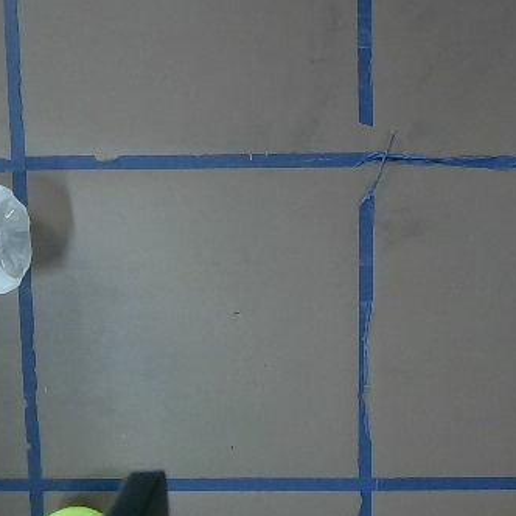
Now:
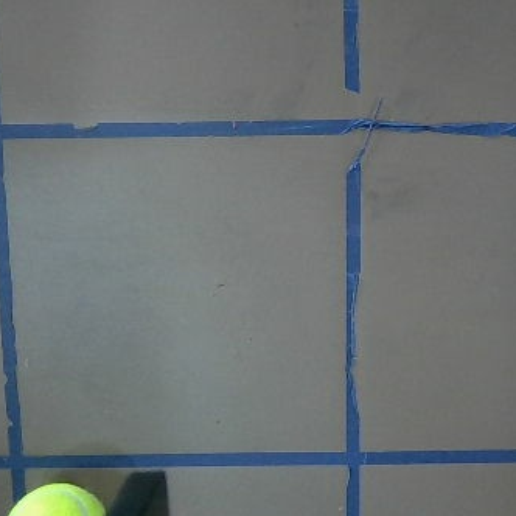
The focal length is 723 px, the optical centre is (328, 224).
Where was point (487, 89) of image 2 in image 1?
[497, 123]
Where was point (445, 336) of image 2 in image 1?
[456, 364]
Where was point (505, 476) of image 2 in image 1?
[515, 503]
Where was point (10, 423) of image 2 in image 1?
[29, 447]
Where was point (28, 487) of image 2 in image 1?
[47, 510]
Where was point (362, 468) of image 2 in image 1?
[374, 494]
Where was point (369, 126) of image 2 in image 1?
[382, 159]
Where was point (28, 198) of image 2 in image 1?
[50, 227]
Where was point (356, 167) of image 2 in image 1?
[369, 198]
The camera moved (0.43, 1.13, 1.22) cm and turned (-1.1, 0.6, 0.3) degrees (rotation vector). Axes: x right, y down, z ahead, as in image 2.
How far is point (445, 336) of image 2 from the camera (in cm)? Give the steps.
Match in image 1: (456, 364)
Lens distortion: small
With the camera's turn undone = (456, 364) rotated by (1.1, -0.6, -0.3) degrees = (448, 349)
Parallax in y = 349 - 336 = 13 px
Pixels from centre = 349 - 224 = 125 px
Depth = (focal length * move down - pixels from centre * move ahead) / parallax = (723 * 1.13 - 125 * 1.22) / 13 = (816.99 - 152.5) / 13 = 664.49 / 13 = 51.1 cm
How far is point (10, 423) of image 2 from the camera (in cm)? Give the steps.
Match in image 1: (29, 447)
Lens distortion: small
With the camera's turn undone = (29, 447) rotated by (1.1, -0.6, -0.3) degrees = (23, 434)
Parallax in x = 23 - 10 = 13 px
Pixels from centre = 23 - 328 = -305 px
Depth = (focal length * move right - pixels from centre * move ahead) / parallax = (723 * 0.43 - (-305) * 1.22) / 13 = (310.89 - (-372.1)) / 13 = 682.99 / 13 = 52.5 cm
